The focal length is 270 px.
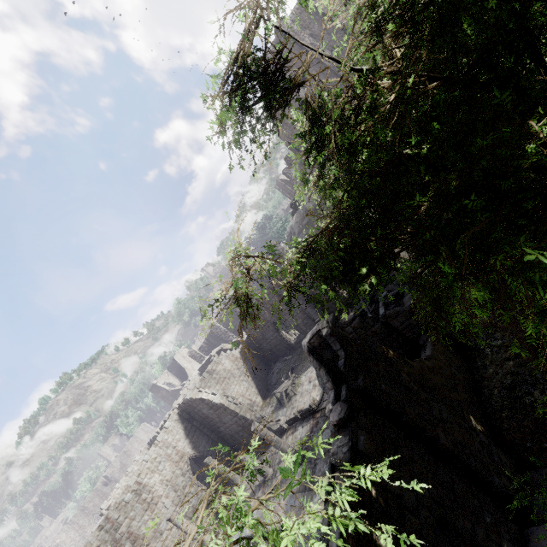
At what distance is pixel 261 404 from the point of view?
27.1 metres

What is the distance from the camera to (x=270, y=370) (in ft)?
97.9

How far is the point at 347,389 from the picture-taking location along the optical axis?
21.8 feet

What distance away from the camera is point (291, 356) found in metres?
28.3

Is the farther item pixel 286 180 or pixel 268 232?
pixel 268 232

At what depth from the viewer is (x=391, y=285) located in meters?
18.9

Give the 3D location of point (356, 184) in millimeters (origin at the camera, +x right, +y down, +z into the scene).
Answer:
(927, -994, 3043)

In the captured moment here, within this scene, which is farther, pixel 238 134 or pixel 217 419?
pixel 217 419

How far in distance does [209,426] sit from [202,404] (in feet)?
9.32

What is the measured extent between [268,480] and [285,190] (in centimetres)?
5009

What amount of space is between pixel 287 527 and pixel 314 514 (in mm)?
138

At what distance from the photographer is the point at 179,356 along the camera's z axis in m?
45.1

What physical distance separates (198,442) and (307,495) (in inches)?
496

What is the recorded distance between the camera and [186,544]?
5.91 feet

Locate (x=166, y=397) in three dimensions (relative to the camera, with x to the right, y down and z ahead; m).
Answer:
(-16.97, 19.54, 43.28)

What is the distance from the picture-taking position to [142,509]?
58.5ft

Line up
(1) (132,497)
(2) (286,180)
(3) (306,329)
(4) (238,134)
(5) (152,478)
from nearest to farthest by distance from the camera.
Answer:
(4) (238,134) → (1) (132,497) → (5) (152,478) → (3) (306,329) → (2) (286,180)

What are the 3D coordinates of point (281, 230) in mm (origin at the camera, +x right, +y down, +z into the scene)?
(2009, -10682, 67688)

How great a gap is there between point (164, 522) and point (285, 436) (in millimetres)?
9569

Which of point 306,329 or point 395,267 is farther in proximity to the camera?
point 306,329

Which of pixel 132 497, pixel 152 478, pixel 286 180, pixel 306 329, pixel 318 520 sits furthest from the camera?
pixel 286 180

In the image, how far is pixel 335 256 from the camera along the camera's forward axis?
3381 millimetres

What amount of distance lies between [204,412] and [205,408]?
1.85ft
